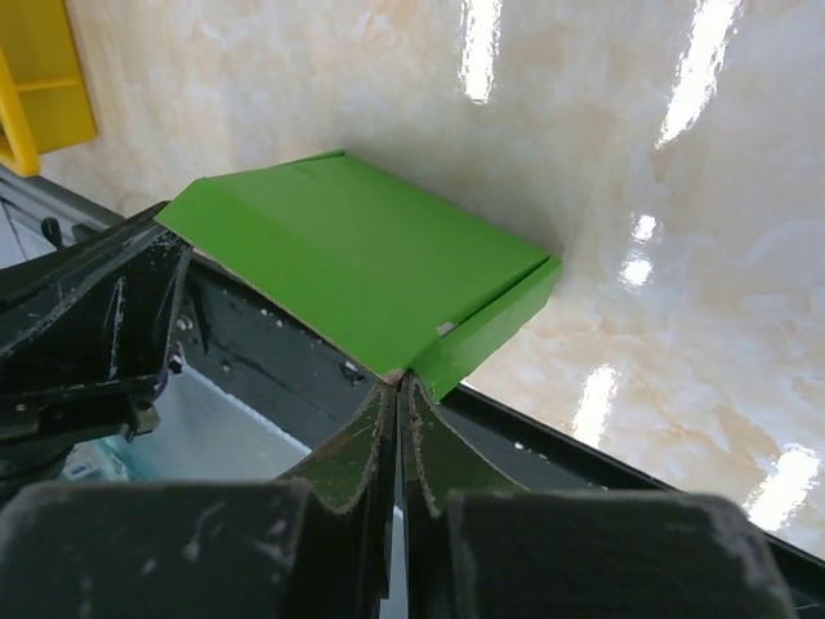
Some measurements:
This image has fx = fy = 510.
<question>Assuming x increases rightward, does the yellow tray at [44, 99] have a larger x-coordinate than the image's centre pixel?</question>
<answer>no</answer>
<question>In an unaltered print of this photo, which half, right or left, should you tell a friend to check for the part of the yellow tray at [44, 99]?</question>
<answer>left</answer>
